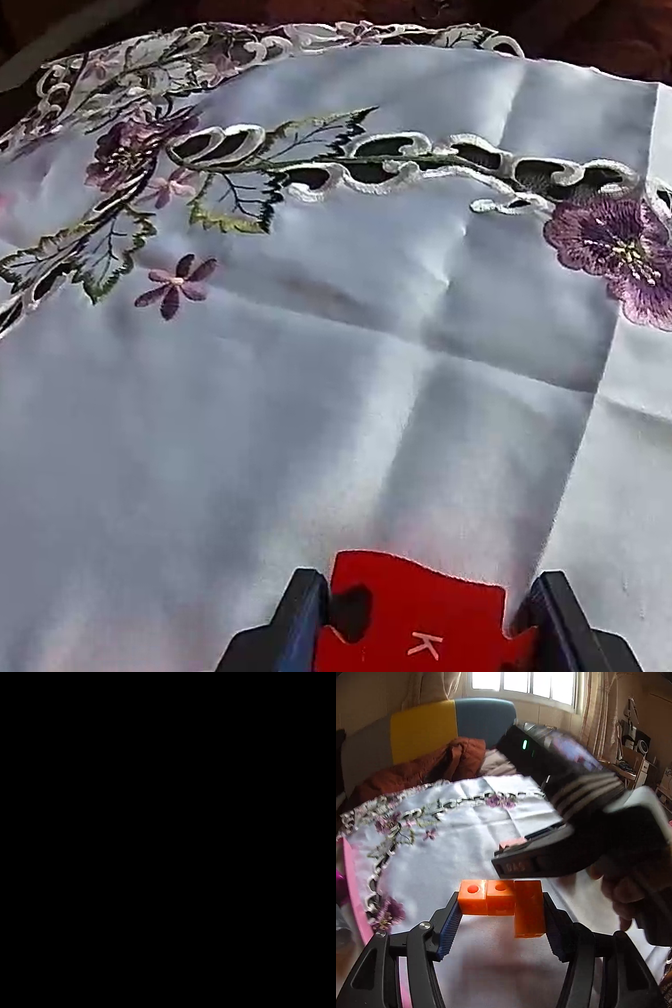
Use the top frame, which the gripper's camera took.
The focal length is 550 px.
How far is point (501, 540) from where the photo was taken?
0.376ft

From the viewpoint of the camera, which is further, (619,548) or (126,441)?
(126,441)

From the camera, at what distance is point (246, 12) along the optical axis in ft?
1.62

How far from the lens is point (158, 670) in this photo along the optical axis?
0.11 meters

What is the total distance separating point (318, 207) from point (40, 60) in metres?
0.72

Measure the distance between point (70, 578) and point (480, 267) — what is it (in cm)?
15.0

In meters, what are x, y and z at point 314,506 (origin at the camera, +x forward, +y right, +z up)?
(0.127, -0.006, -0.040)

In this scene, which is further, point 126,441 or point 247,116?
point 247,116

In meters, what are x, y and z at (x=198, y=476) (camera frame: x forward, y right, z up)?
(0.137, -0.037, -0.035)

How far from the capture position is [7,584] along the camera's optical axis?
0.408ft

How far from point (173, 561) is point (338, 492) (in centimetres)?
4.5

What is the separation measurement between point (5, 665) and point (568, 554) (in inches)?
5.98

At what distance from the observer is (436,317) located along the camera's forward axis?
0.16 meters

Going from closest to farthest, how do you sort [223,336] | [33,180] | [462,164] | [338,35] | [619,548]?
[619,548] < [223,336] < [462,164] < [33,180] < [338,35]

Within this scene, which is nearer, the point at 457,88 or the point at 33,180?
the point at 457,88

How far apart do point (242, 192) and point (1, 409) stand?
117mm

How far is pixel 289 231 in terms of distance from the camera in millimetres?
187

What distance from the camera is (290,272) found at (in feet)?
0.57

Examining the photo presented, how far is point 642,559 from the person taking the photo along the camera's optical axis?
4.14 inches

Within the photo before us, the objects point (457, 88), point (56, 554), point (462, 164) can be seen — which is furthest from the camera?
point (457, 88)

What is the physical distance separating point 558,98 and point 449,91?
5.1cm

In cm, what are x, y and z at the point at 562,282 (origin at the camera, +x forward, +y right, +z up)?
(15.8, 6.8, 1.8)

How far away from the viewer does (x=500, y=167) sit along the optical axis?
0.20 m
